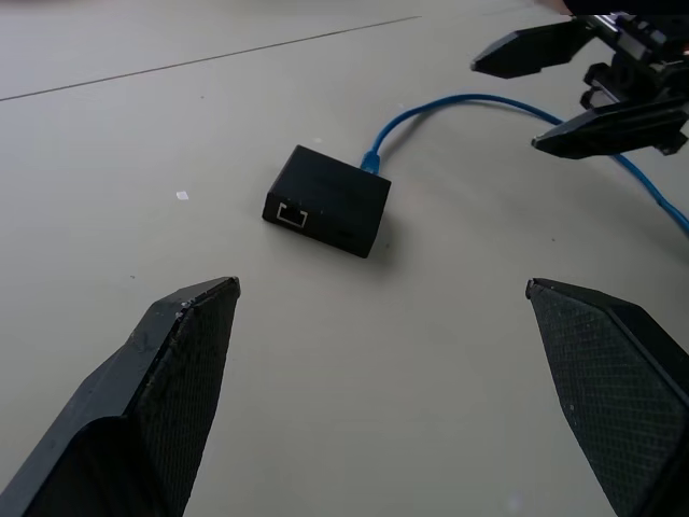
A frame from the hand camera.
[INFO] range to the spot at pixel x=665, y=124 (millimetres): 212
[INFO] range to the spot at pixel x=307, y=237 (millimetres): 204
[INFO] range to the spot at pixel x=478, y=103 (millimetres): 337
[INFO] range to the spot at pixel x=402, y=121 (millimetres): 286
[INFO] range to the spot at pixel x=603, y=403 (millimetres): 72
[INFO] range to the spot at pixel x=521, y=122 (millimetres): 336
